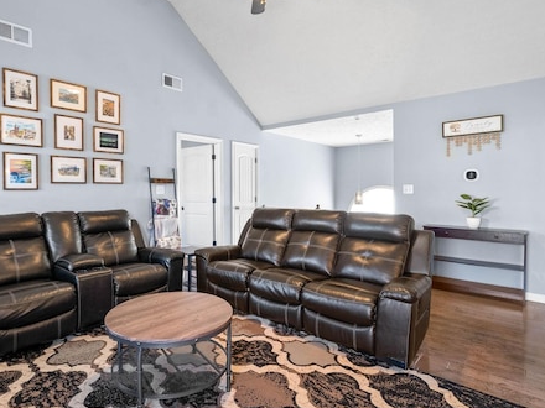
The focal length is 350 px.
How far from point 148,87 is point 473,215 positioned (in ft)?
14.7

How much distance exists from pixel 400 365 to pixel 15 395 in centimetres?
250

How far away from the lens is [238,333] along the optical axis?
3020 millimetres

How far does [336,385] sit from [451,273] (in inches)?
126

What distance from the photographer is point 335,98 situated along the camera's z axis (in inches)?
213

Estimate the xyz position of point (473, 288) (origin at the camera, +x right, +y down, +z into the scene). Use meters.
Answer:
(2.43, 1.03, 4.60)

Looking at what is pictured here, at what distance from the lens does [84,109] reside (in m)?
3.85

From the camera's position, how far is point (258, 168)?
6.50m

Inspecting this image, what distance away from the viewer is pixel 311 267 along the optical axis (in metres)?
3.37

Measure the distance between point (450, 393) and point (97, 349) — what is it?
245cm

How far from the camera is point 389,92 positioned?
197 inches

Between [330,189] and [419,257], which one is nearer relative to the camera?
[419,257]

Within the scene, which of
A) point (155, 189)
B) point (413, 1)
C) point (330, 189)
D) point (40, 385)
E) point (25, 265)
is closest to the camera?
point (40, 385)

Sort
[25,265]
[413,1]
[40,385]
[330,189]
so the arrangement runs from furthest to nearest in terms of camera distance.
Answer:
[330,189]
[413,1]
[25,265]
[40,385]

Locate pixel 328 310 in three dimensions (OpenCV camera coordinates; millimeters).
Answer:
(408, 807, 2739)

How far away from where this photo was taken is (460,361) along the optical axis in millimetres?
2745

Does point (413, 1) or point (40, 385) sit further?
point (413, 1)

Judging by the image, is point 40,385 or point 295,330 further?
point 295,330

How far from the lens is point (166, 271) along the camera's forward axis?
351 cm

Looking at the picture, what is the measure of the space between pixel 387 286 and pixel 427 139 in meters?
3.03

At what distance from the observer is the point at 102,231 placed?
3.65m

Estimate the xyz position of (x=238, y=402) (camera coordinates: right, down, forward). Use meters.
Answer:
(-0.21, 1.15, 2.06)

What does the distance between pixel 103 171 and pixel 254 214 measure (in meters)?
1.94
